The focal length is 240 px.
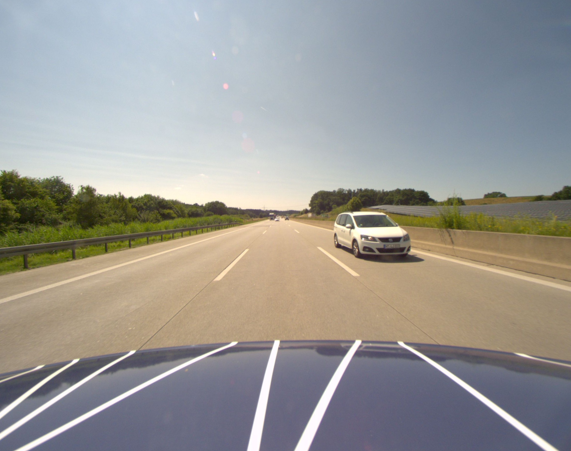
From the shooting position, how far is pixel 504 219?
32.3 ft

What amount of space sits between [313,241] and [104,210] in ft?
131

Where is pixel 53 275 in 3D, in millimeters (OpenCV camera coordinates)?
(-7648, 1622, 7634)

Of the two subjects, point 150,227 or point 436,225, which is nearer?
point 436,225

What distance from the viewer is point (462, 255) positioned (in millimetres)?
8295

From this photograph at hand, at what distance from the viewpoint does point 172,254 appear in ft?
37.7

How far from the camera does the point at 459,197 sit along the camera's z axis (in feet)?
32.1

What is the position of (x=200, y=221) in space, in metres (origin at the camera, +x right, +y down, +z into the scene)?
(-13.89, -0.73, 38.19)

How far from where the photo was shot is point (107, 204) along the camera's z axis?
138ft

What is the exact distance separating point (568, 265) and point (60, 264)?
15.9m

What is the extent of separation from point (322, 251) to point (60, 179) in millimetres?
49258

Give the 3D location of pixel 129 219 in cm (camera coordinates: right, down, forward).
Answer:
(-3029, -124, 4506)

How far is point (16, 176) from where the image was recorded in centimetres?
3124

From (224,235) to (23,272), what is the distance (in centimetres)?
1555

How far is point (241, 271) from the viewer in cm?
764

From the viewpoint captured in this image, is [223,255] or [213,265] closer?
[213,265]

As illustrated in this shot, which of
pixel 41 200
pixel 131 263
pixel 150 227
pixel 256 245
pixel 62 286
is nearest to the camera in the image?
pixel 62 286

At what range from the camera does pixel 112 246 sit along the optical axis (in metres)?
14.5

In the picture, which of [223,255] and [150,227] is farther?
[150,227]

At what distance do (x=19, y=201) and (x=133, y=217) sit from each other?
2304cm

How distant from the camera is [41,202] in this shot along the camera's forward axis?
3096 cm

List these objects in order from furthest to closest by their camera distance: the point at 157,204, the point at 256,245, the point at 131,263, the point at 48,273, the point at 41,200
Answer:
the point at 157,204 → the point at 41,200 → the point at 256,245 → the point at 131,263 → the point at 48,273

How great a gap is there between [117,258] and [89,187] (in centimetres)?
3407
